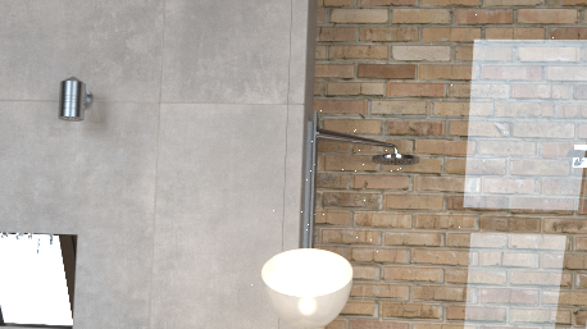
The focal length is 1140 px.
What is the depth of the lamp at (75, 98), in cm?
447.5
